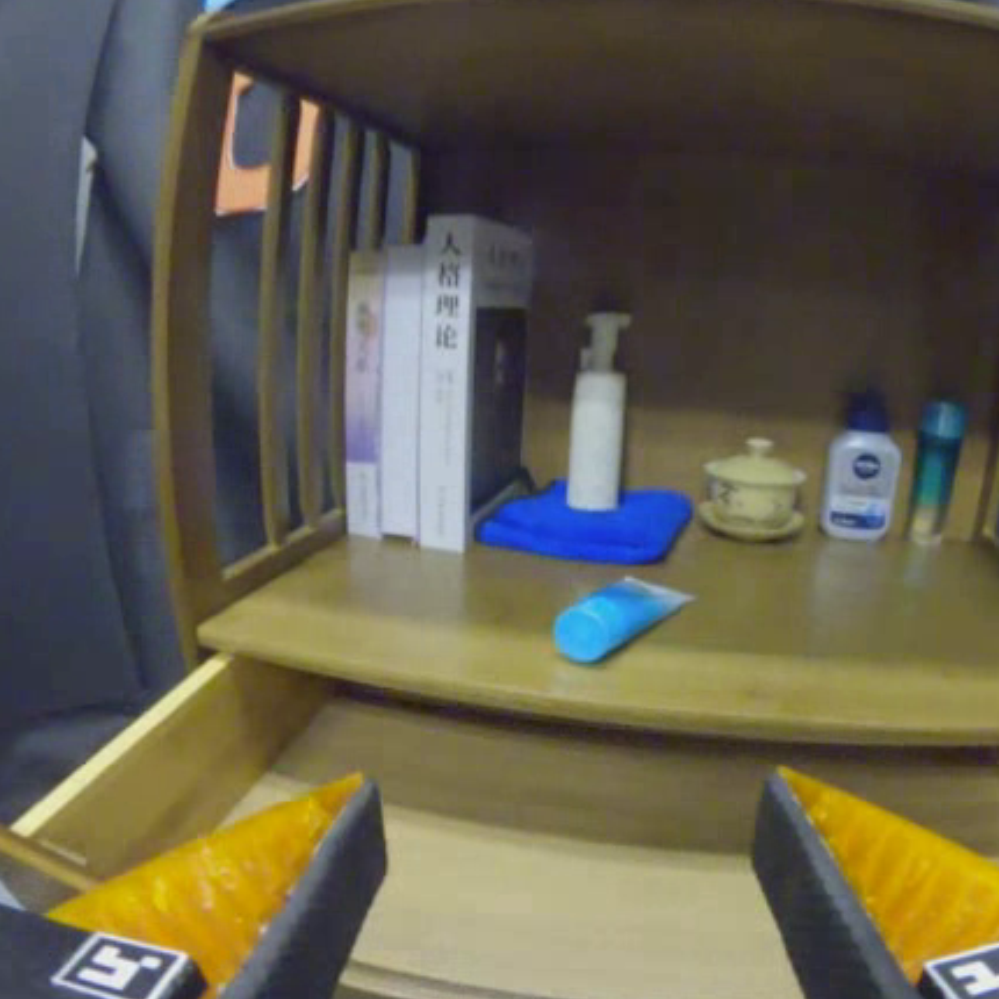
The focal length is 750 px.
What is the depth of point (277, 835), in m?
0.111
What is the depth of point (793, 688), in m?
0.345
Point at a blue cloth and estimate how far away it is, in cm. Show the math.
Position in the image: (626, 535)
Edge pixels: (492, 518), (682, 530)
Span in pixels = √((682 − 492)² + (530 − 518)²) = 190 px
True span ≈ 14.2 cm
Distance = focal length × true span ÷ span in pixels = 750 × 14.2 ÷ 190 = 56.1 cm
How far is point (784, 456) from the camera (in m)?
0.634
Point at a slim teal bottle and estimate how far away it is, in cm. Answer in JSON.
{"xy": [935, 412], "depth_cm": 57.6}
